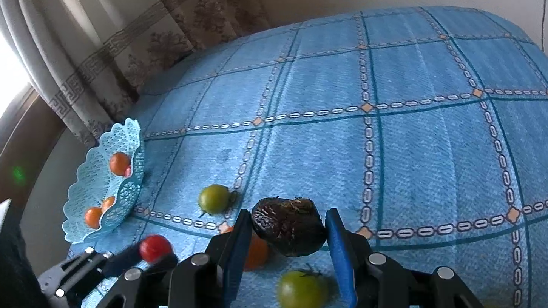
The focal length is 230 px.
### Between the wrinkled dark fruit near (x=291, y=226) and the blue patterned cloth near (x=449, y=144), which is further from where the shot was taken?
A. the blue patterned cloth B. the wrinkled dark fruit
A.

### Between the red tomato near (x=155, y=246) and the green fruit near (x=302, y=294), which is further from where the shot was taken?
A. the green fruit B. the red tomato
B.

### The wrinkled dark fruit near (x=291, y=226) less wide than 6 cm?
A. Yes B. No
A.

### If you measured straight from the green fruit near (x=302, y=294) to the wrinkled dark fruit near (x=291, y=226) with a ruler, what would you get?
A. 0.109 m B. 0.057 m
B.

